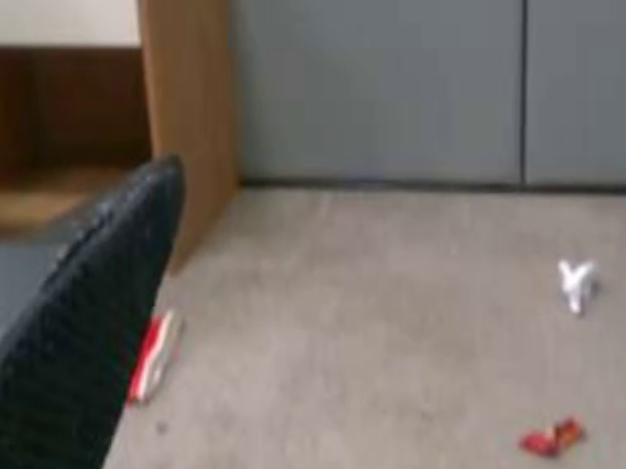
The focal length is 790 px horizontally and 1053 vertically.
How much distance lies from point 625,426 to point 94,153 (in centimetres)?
110.4

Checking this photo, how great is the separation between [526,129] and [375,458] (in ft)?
2.454

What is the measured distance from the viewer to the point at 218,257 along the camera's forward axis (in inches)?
53.76

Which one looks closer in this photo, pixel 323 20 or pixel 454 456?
pixel 454 456

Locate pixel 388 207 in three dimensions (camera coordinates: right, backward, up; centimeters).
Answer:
(14.5, -149.7, 4.0)

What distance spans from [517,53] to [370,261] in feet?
1.386

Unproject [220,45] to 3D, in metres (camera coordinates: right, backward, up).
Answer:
(-0.164, -1.494, 0.263)

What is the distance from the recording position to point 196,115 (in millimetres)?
1405

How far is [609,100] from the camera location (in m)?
1.418

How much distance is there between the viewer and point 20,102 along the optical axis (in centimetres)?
160.0

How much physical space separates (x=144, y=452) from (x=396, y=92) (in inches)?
30.10

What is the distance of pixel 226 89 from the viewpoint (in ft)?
5.078

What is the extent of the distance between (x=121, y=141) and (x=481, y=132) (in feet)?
2.351

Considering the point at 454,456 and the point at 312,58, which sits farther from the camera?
the point at 312,58

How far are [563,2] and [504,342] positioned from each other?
56.2cm

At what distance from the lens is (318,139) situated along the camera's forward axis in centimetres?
159.0

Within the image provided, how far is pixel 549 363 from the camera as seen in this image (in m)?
1.019

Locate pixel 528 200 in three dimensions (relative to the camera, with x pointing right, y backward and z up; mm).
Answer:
(415, -1478, 48)

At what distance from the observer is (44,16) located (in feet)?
4.069

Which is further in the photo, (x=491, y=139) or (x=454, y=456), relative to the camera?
(x=491, y=139)

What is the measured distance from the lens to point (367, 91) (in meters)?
1.530
